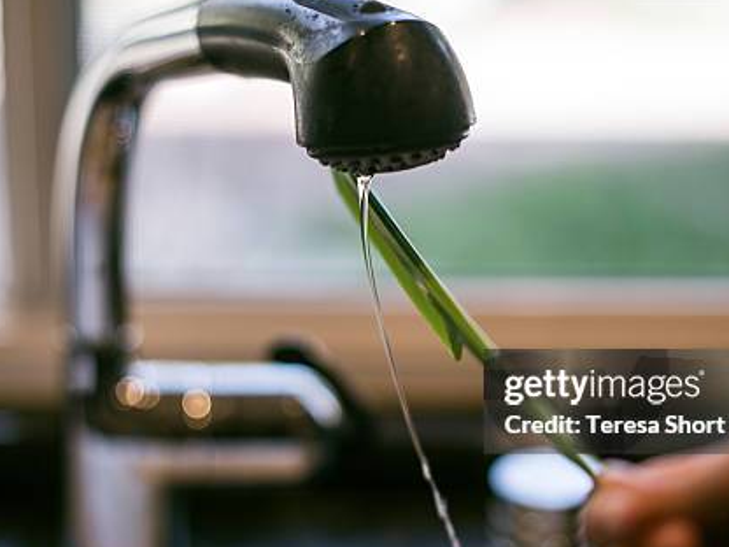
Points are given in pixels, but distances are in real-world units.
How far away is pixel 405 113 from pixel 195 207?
59 centimetres

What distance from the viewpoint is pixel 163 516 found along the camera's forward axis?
69cm

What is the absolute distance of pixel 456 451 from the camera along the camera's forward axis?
838 millimetres

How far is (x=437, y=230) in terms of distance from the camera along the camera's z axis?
87cm

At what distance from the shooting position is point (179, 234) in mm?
936

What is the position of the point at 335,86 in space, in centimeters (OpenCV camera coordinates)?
(-1, -6, 38)

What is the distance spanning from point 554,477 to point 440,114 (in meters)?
0.38

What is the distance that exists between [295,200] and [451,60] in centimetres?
55

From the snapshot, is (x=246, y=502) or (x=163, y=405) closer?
(x=163, y=405)

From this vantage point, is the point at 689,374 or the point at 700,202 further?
the point at 700,202

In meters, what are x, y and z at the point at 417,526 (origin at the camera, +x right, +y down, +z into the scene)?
(0.04, 0.18, 0.81)

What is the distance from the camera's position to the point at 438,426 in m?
0.85

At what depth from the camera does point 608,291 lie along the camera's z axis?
2.92 ft

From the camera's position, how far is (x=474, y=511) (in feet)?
2.67

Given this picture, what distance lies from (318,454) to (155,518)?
0.11 meters

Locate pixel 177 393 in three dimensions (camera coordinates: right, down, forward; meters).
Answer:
(-0.10, 0.07, 0.65)

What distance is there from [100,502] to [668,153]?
0.49m

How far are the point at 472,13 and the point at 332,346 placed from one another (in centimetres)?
27

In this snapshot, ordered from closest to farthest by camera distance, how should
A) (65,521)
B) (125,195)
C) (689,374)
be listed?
(689,374), (125,195), (65,521)

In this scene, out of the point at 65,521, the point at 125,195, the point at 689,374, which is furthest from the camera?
the point at 65,521

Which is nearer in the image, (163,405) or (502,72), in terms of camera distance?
(163,405)

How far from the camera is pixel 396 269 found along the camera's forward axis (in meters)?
0.44

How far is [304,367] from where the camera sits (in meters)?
0.66
